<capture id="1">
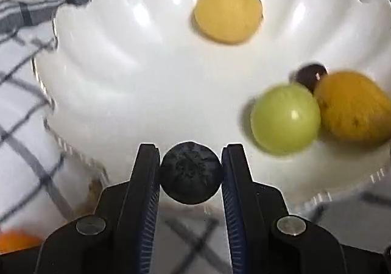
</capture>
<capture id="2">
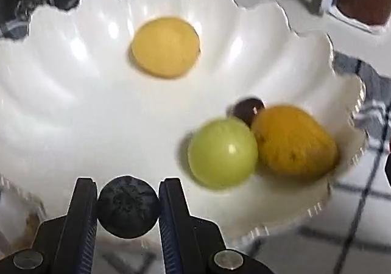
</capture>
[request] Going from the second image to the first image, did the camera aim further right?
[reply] No.
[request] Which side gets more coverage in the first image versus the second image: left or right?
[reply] Left.
